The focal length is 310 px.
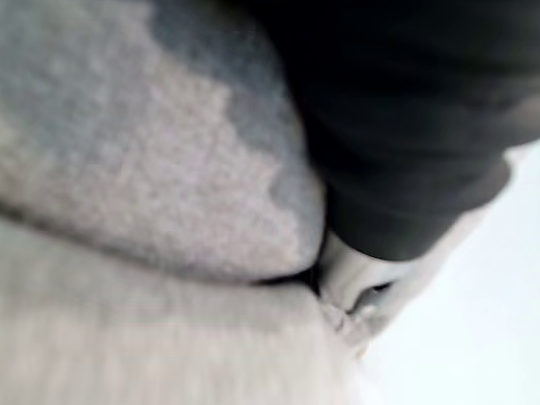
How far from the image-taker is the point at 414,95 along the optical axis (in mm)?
57

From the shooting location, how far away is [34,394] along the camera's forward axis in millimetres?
50

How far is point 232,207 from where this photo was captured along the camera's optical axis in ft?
0.250

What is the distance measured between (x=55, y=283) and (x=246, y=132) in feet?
0.161

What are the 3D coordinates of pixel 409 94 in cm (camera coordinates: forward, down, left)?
(5.7, -1.9, -2.4)

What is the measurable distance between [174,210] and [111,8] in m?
0.039

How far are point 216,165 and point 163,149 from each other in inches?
0.47

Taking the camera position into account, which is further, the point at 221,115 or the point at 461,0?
the point at 221,115

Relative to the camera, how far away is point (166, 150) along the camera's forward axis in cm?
6.9

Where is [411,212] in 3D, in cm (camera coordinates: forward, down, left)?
(6.9, 0.2, -3.1)

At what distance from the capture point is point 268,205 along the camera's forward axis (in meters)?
0.076

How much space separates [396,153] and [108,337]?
68 millimetres

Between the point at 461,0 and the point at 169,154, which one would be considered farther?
the point at 169,154

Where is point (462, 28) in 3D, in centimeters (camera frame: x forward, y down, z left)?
(4.9, -2.5, -2.8)

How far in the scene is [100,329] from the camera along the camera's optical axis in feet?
0.201

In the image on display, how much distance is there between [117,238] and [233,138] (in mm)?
34

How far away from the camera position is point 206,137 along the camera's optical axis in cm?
7.0

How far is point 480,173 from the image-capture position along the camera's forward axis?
6.4cm

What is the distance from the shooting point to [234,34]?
0.064m
